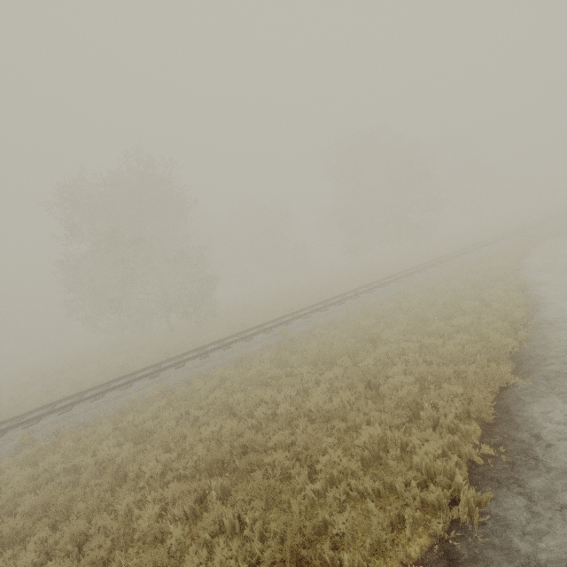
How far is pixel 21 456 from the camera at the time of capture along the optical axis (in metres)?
9.51

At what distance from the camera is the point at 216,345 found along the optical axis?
16281 mm

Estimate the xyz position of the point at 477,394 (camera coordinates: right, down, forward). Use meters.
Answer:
(4.05, 2.33, 5.93)

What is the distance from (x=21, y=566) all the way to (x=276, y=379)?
7105mm

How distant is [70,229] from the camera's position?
2275 centimetres

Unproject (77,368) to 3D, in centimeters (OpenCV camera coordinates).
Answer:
(-1818, 754, 2502)

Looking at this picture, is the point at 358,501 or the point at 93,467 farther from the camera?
the point at 93,467

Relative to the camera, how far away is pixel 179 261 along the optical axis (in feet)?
88.0

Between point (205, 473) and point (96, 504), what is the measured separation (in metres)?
2.69

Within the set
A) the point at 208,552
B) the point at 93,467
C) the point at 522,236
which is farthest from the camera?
the point at 522,236

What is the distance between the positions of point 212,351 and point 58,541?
30.8 ft

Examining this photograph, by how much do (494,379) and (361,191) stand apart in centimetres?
3437

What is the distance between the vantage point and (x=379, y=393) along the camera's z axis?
26.0 feet

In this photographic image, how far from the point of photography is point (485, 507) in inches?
167

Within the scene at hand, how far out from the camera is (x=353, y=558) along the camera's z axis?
3.69 metres

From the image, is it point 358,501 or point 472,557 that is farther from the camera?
point 358,501

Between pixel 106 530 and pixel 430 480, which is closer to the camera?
pixel 430 480

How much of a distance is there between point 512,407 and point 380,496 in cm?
360

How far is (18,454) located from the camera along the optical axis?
31.3 ft

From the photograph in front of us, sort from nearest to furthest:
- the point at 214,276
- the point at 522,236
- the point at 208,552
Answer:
the point at 208,552, the point at 522,236, the point at 214,276

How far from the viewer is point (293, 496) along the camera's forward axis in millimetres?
5375

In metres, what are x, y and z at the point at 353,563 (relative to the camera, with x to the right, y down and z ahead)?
(0.92, 3.65, 3.70)
